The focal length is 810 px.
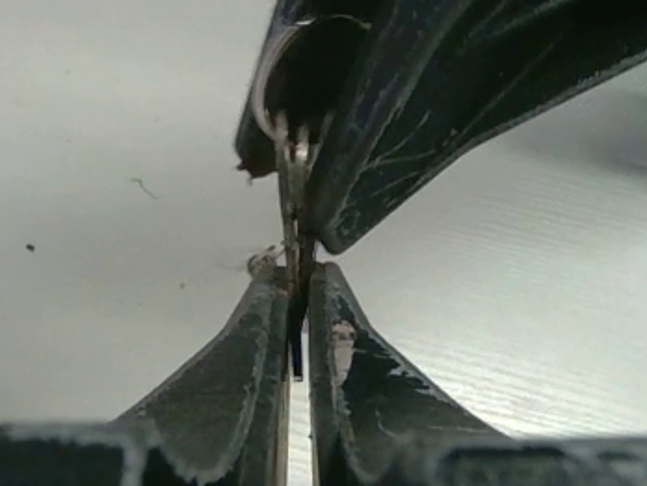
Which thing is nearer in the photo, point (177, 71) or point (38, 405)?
point (38, 405)

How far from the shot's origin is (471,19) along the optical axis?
0.365 ft

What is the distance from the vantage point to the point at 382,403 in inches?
3.38

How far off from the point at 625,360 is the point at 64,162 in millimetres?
326

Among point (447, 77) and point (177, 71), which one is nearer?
point (447, 77)

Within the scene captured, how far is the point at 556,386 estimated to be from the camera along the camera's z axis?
0.44 meters

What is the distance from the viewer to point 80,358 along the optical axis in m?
0.40

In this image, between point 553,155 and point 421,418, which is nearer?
point 421,418

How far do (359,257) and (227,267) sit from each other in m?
0.07

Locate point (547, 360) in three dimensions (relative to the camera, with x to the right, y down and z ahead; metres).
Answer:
(0.121, 0.063, 0.444)

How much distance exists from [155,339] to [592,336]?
239 mm

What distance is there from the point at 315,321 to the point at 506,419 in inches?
13.27

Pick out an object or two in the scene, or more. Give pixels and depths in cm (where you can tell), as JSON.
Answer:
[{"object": "thin metal key", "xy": [298, 220], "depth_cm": 12.9}, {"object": "wire ring", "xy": [266, 92]}]

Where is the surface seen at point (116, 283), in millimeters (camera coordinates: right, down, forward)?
(-106, 20, 412)

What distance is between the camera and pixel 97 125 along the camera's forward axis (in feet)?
1.45

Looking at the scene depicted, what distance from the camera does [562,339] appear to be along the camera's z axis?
0.45m

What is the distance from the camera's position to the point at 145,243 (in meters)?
0.42

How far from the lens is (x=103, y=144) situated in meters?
0.44
